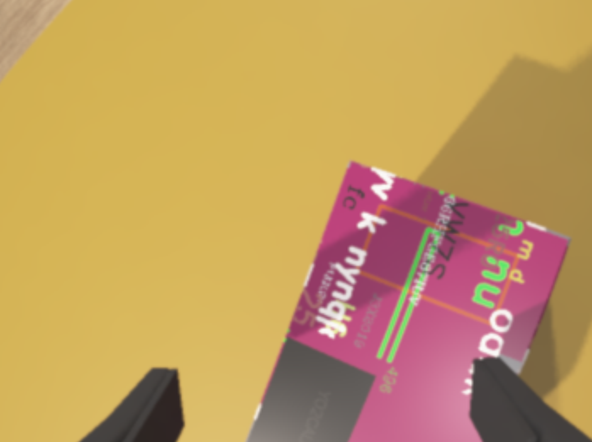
Depth estimate for the box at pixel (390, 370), please.
[1] 20.4 in
[2] 5.8 in
[3] 10.9 in
2
Starting from the current fingertip position, how should the arm move in the gripper frame to reach the spot at pixel (316, 339)?
left: 0.1 in, up: 0.2 in, forward: 1.0 in
distance left right from fingers to the box?
right: 0.7 in
Relative to the gripper's current aim, how far over and up or down is the spot at pixel (141, 38)?
[1] right: 4.1 in, up: 5.0 in
[2] left: 4.1 in, up: 5.0 in
[3] right: 4.1 in, down: 5.0 in
[4] left: 4.1 in, down: 5.0 in
2
Moving forward 10 in along where it's aimed, does the hand stay short of the spot at pixel (141, 38)?
[1] Yes
[2] No
2
